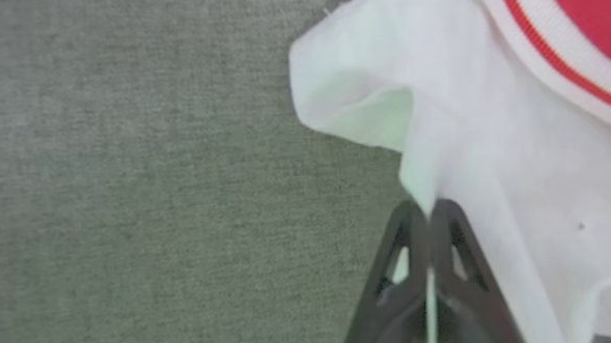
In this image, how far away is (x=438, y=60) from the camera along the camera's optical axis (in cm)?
13.1

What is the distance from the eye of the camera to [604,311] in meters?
0.118

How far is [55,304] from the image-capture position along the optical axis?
0.153 m

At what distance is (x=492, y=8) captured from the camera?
0.420 ft

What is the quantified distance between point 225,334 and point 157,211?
39mm

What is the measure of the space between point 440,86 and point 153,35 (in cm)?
7.6

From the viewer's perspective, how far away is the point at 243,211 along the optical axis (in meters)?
0.148

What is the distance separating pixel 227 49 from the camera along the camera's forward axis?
0.466ft

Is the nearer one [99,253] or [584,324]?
[584,324]

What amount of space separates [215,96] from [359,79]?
39 millimetres

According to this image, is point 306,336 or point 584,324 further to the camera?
point 306,336

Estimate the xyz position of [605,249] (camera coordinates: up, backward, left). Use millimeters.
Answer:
(-21, -119, -76)

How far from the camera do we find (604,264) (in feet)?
0.386

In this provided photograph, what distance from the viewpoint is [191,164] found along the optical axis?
0.480 ft

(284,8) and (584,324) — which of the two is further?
(284,8)

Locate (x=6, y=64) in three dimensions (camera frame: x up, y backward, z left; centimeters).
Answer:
(2.7, -14.5, 7.3)

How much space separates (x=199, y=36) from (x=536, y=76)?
0.298 ft

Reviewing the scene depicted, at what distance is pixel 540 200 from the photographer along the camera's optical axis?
0.415 ft

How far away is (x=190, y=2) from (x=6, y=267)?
83mm

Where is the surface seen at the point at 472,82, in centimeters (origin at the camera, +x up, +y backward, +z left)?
(2.4, -13.1, -4.5)
